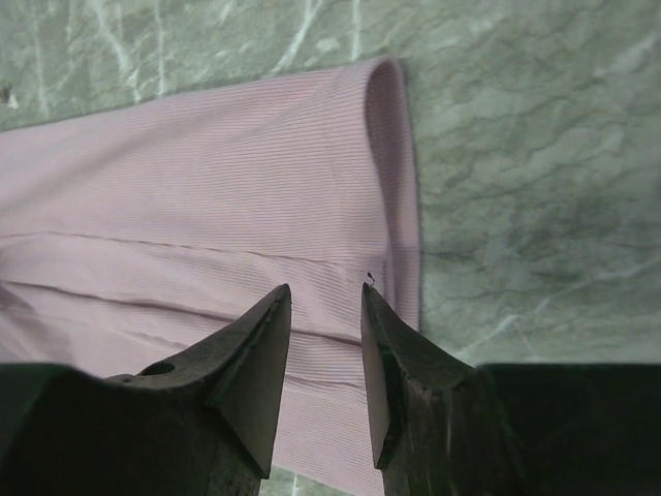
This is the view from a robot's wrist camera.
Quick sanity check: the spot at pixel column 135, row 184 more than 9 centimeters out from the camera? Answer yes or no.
Yes.

